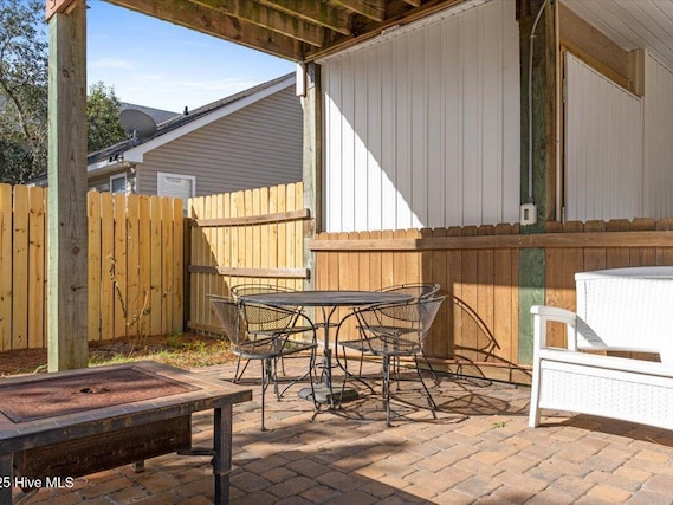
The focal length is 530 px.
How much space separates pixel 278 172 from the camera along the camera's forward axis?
1118cm

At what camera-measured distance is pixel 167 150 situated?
9562 millimetres

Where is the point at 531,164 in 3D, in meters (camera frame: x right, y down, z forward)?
(1.49, -0.67, 4.00)

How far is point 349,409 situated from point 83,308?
181 centimetres

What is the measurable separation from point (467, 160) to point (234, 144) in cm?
688

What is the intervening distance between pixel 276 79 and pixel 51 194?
8518 mm

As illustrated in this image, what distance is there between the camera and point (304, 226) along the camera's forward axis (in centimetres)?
561

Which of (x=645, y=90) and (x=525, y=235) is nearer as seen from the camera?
(x=525, y=235)

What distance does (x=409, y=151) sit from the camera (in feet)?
16.3

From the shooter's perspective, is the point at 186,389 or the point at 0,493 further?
the point at 186,389

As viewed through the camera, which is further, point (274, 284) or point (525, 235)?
point (274, 284)

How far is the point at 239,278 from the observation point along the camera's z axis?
6185 mm

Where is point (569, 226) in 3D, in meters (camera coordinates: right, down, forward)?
(1.68, -0.19, 3.77)

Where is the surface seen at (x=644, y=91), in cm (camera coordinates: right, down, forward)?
(342, -179, 581)

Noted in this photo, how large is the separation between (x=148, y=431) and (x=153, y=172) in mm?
8028

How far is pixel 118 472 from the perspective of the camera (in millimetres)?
2490

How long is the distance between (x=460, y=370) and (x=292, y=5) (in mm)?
3462

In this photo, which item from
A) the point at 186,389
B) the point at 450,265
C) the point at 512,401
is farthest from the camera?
the point at 450,265

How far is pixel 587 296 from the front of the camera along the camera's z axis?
127 inches

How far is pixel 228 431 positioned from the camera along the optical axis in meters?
2.06

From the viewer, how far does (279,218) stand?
5814 millimetres

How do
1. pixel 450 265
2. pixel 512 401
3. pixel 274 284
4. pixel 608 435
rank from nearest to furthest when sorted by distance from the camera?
pixel 608 435 < pixel 512 401 < pixel 450 265 < pixel 274 284

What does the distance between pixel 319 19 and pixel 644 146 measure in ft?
12.9
